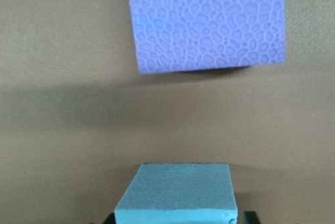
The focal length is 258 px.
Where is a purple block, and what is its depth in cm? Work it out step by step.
Pixel: (206, 20)
Opposite edges: (131, 22), (284, 20)
Apparent size = √((284 − 131)² + (22 − 20)²) = 153 px
Actual size ≈ 5.9 cm
Distance from the camera = focal length × actual size ÷ apparent size = 258 × 5.9 ÷ 153 = 9.9 cm
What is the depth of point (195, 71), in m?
0.157
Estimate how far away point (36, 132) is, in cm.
17.0
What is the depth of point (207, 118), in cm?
16.5
